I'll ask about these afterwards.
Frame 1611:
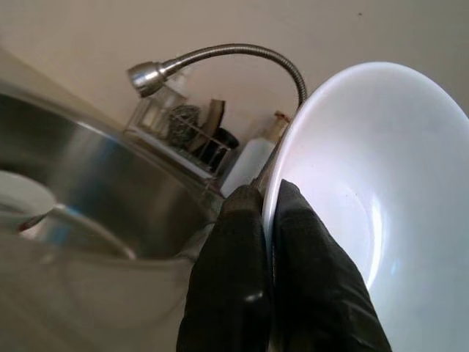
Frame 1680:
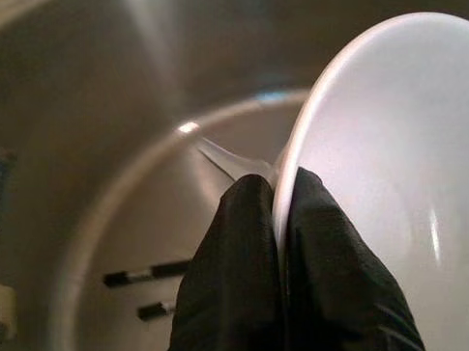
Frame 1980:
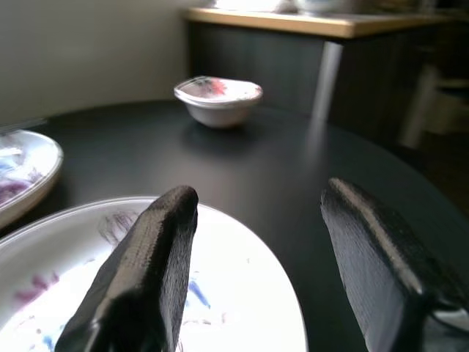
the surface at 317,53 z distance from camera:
510 mm
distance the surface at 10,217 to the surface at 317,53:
487 mm
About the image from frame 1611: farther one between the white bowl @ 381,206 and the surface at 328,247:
the white bowl @ 381,206
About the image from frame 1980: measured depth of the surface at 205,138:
423 mm
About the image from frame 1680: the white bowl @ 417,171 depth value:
141 mm
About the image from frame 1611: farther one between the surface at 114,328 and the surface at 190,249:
the surface at 190,249
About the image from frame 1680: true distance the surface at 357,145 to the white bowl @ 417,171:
30 mm
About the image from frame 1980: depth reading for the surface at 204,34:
763 mm
